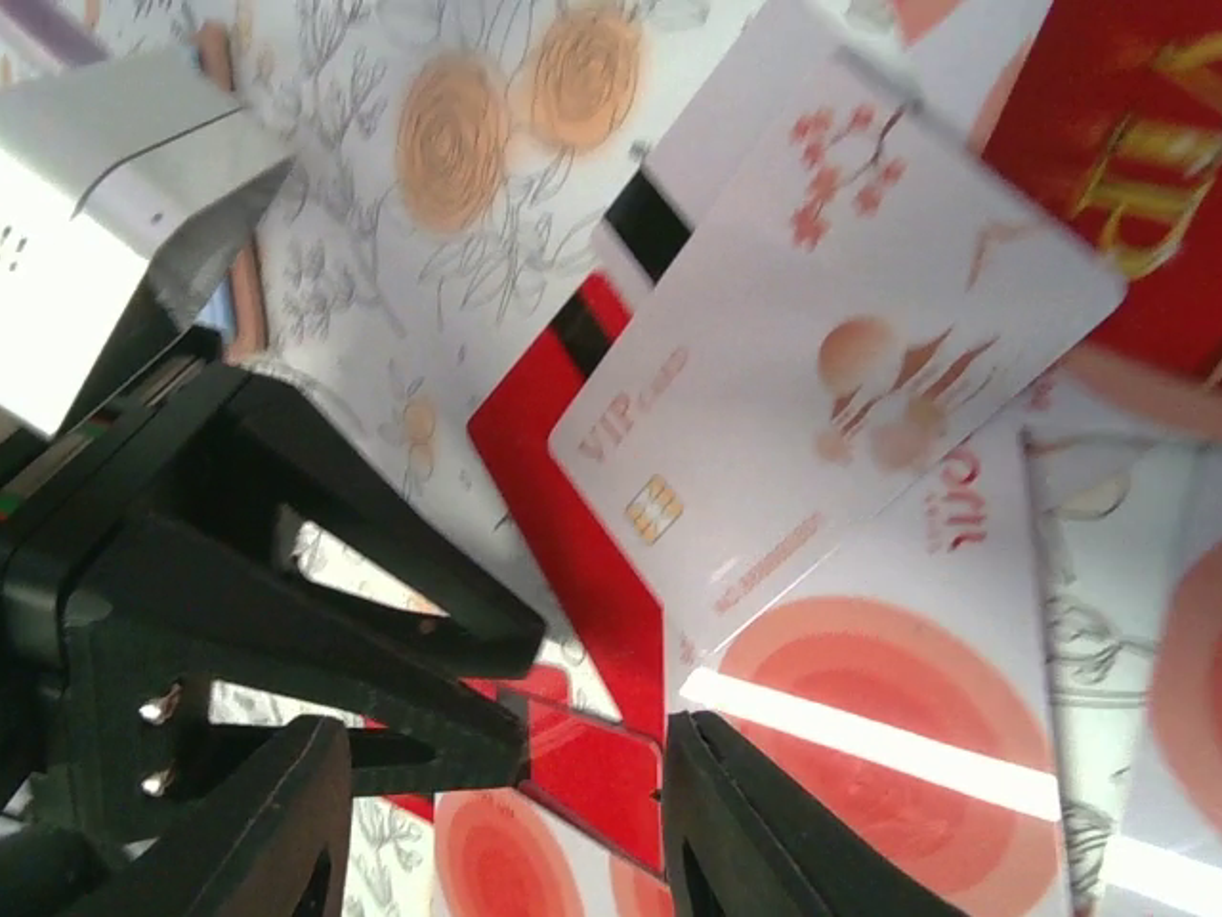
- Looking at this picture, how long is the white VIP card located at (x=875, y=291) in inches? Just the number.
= 3.4
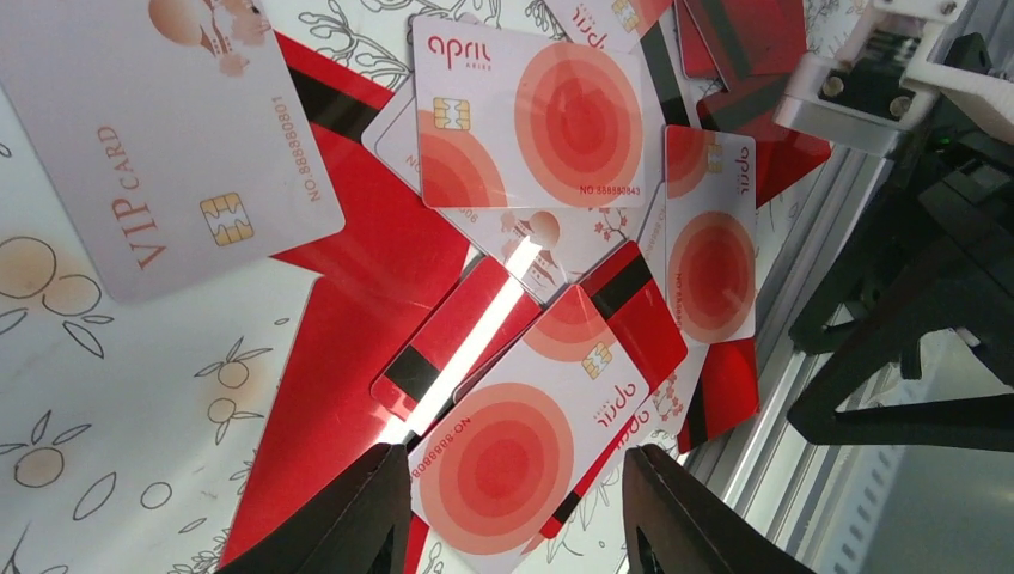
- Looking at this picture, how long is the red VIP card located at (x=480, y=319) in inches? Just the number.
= 2.1
